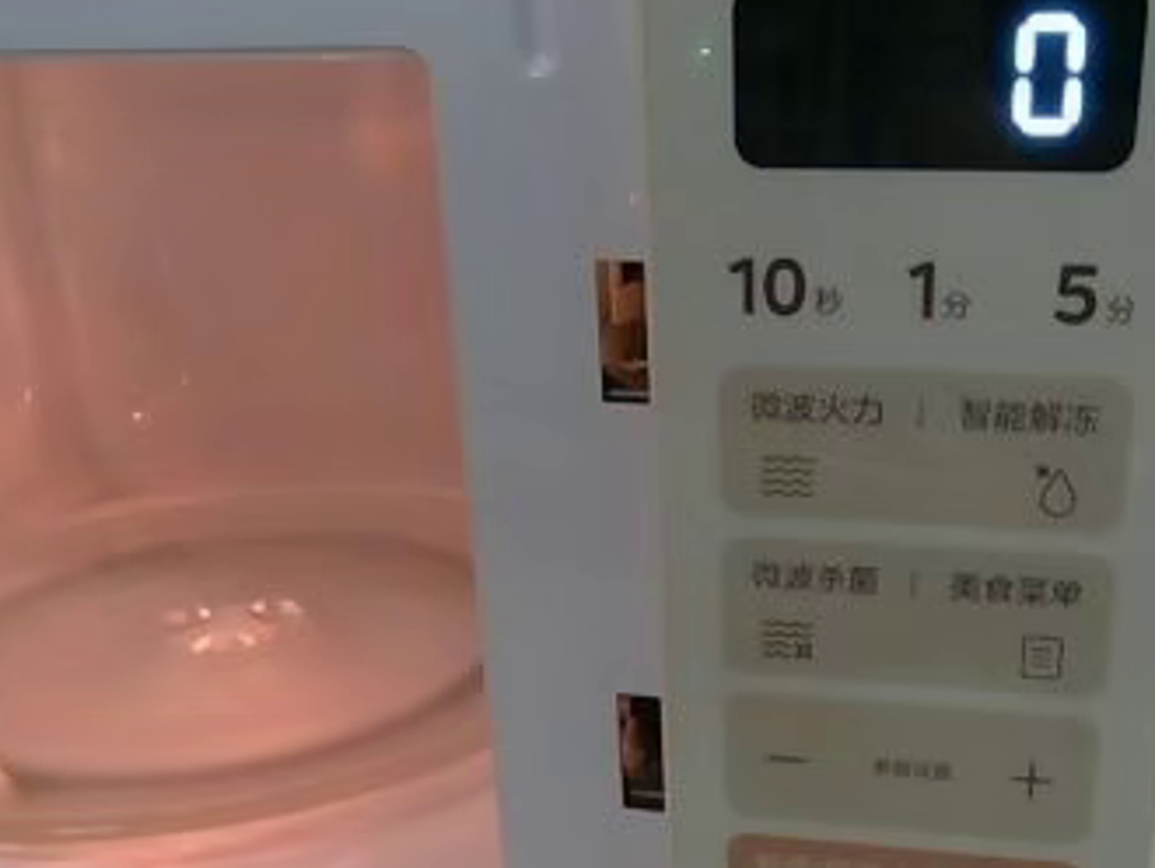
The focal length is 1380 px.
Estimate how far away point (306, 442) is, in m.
0.539
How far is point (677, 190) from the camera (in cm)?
18.7
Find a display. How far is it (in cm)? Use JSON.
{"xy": [887, 68], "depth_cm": 17.5}
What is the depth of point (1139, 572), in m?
0.196
